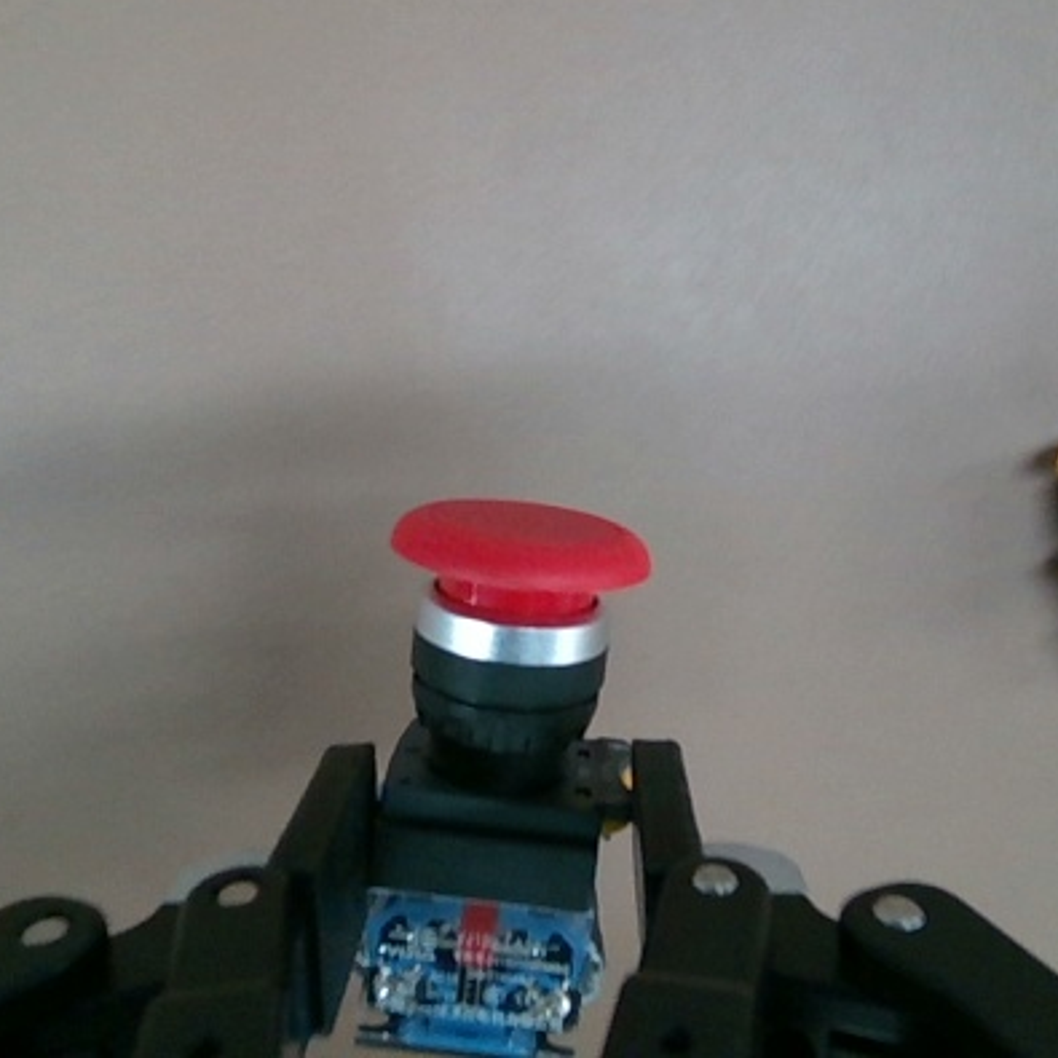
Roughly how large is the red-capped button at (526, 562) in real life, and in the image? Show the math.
Physical span ~ 3.7 cm
Endpoints: (402, 557), (648, 568)
Apparent span = sqrt((648 - 402)**2 + (568 - 557)**2) = 246 px
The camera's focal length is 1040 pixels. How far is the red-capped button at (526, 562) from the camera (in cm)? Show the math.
Distance = focal length * physical span / apparent span = 1040 * 3.7 / 246 = 15.6 cm
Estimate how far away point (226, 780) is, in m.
0.337
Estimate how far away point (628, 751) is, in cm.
16.3
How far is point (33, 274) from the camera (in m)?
0.322
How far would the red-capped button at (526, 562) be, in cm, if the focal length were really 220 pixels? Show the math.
Distance = focal length * physical span / apparent span = 220 * 3.7 / 246 = 3.3 cm
